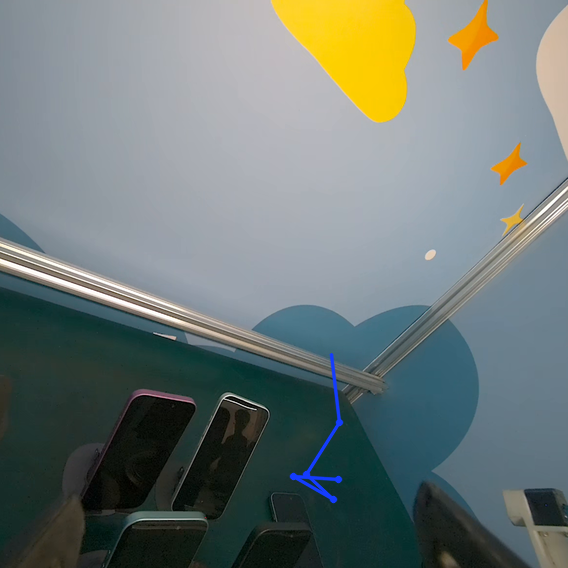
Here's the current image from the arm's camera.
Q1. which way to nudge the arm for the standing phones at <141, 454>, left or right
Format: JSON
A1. {"value": "left"}

